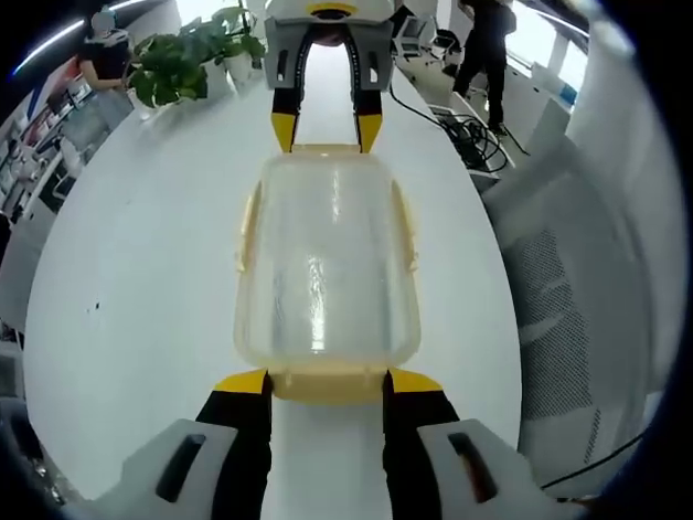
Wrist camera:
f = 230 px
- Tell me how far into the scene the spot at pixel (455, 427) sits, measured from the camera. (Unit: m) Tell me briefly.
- 0.059 m.
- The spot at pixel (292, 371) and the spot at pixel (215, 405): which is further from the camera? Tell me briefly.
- My answer is the spot at pixel (292, 371).
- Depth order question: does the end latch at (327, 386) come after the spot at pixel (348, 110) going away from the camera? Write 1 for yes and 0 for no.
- 0
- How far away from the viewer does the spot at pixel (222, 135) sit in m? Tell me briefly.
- I'd say 0.362 m.
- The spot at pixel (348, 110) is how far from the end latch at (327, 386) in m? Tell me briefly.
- Roughly 0.454 m in a straight line.
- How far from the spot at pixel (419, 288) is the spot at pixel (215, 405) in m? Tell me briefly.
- I'd say 0.211 m.
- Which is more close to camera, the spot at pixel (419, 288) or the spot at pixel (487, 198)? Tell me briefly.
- The spot at pixel (419, 288), I think.
